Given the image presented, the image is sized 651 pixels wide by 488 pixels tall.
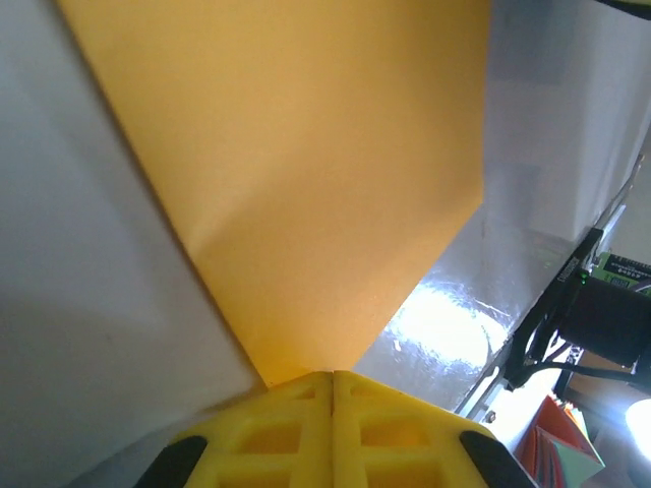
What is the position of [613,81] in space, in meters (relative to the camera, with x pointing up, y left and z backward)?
(0.098, -0.174, -0.240)

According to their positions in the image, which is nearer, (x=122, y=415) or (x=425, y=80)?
(x=122, y=415)

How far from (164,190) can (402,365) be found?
114 mm

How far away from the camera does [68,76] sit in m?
0.043

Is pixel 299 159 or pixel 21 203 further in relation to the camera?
pixel 299 159

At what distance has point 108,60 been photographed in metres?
0.045

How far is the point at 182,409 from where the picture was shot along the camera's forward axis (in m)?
0.073

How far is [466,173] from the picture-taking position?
5.02 inches

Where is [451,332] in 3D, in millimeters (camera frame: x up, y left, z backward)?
(-39, -54, -172)

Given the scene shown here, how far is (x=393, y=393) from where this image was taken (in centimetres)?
7.8

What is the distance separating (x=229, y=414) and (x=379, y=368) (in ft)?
0.227

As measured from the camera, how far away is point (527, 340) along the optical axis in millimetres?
289

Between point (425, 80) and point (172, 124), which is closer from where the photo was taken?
point (172, 124)

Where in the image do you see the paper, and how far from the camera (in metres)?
(305, 182), 0.076 metres

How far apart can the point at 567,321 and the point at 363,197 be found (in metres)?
0.321

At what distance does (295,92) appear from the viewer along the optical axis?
6.6 cm

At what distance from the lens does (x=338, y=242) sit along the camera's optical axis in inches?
3.54

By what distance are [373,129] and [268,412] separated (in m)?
0.060
